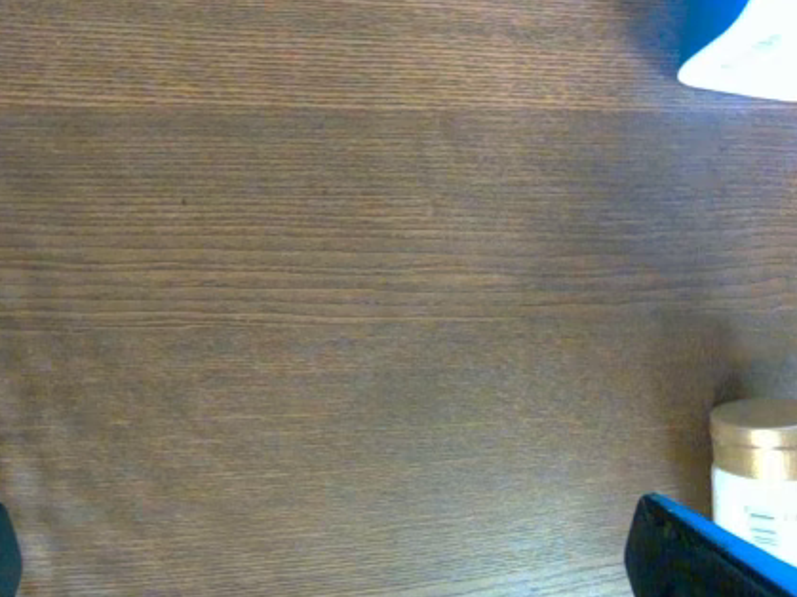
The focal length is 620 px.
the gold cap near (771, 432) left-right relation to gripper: Right
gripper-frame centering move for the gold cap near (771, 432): 22.0 centimeters to the right / 11.2 centimeters down
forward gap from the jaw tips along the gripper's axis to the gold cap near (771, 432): 17.7 centimeters
